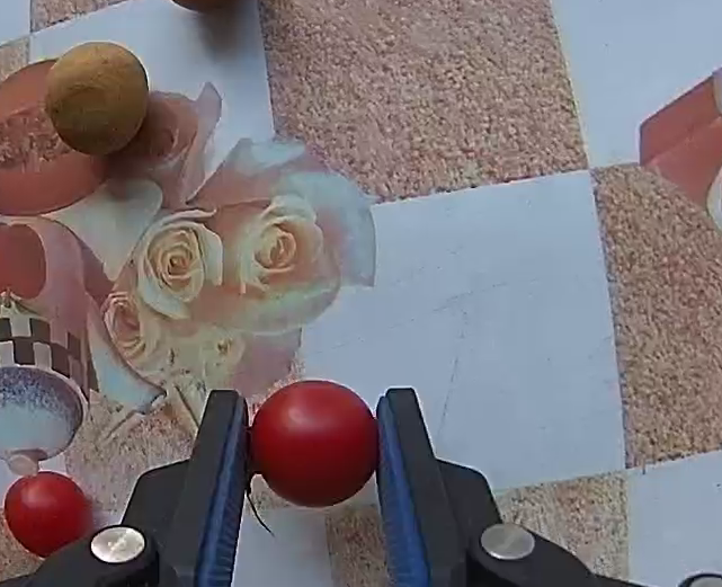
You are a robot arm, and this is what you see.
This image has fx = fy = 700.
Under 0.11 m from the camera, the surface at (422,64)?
No.

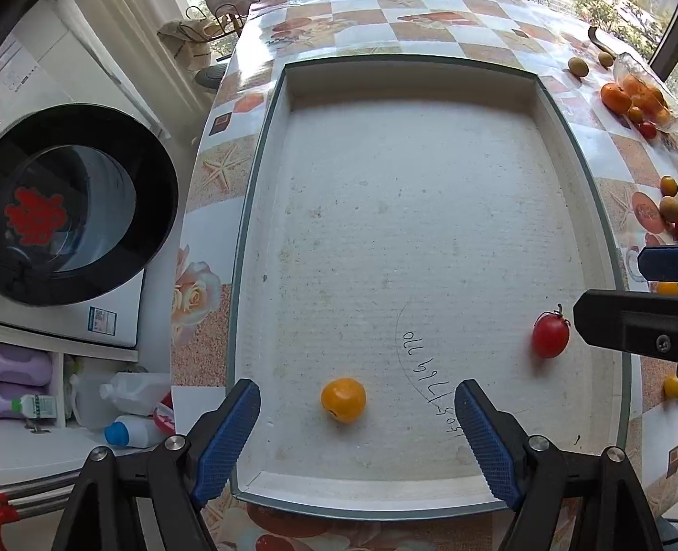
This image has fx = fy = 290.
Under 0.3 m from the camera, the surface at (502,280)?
Yes.

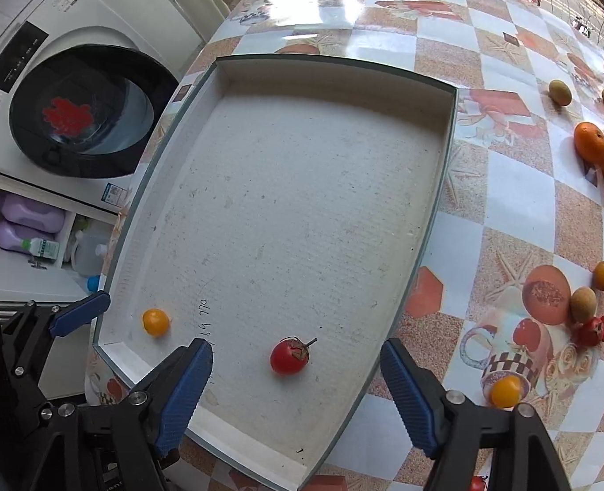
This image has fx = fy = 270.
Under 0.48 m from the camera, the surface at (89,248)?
No.

